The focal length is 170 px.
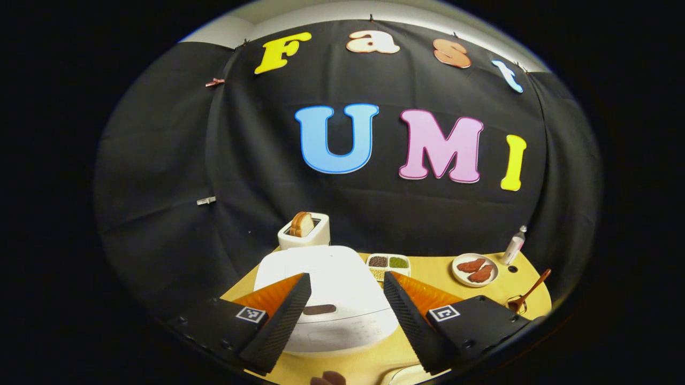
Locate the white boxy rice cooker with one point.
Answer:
[326,299]

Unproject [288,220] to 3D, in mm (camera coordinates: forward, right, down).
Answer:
(733, -249, 120)

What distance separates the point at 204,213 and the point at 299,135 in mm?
643

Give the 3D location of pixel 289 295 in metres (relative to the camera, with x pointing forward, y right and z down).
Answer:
(0.100, -0.040, 0.082)

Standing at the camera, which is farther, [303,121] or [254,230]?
[254,230]

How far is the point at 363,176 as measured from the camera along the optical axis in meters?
0.622

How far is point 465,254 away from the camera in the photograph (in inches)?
21.06

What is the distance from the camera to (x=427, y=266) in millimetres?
551

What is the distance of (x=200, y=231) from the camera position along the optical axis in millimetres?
620

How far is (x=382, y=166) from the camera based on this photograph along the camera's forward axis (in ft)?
1.968

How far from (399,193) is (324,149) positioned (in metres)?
0.339

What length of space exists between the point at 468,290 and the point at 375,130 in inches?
28.30

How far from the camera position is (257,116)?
61.1cm

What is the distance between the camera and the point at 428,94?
1.572 ft

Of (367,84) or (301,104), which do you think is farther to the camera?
(301,104)

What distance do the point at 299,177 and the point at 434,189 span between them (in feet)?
1.746

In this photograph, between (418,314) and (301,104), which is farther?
(301,104)

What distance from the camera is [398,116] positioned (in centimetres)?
53.4
